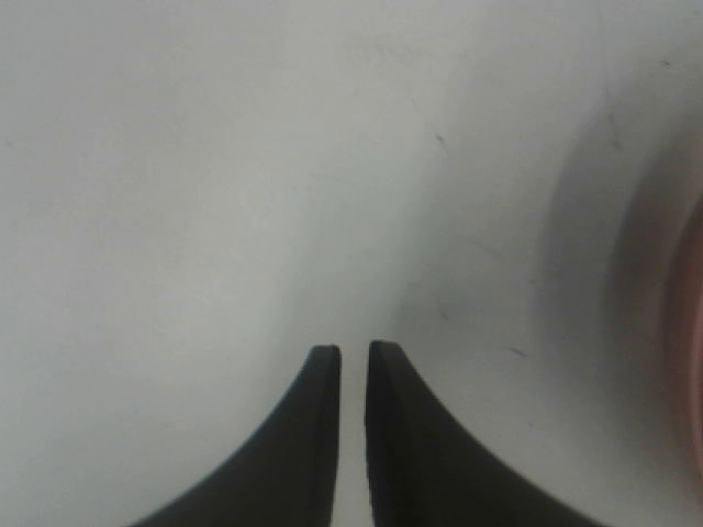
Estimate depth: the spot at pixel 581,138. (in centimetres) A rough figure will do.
19

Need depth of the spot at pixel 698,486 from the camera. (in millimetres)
194

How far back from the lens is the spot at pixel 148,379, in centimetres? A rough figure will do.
21

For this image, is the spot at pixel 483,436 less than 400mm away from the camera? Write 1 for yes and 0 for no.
1

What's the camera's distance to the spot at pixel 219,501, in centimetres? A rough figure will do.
6

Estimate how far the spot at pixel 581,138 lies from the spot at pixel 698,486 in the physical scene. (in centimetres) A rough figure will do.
13

